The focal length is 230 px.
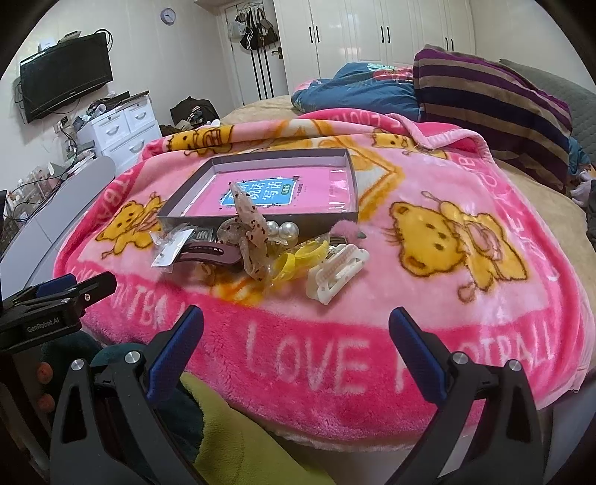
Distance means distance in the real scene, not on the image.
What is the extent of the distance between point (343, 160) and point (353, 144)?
0.124 metres

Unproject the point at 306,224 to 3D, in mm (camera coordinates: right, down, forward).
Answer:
(11, -27, 284)

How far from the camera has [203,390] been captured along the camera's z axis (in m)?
0.168

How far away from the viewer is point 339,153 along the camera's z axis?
1.424 ft

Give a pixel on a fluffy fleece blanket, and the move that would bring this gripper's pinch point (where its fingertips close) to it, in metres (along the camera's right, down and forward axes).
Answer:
[440, 187], offset (0.262, -0.145, 0.222)

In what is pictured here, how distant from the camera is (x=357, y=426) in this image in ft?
0.499

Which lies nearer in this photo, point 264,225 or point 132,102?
point 264,225

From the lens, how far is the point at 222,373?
0.628 feet

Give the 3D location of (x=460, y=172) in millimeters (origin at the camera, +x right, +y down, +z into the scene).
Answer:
(341, -153, 370)

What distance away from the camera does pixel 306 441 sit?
0.558 ft

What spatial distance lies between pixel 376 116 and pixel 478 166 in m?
0.312

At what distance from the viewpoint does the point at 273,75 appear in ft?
8.366

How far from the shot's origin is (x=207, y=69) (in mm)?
2122

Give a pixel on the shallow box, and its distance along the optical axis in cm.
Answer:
(329,222), 27.8 cm

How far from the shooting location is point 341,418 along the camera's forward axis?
0.521ft

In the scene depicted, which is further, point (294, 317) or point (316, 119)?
point (316, 119)

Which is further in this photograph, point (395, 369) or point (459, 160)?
point (459, 160)

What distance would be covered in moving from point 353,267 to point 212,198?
0.297 m

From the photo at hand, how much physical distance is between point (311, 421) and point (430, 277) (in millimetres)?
193
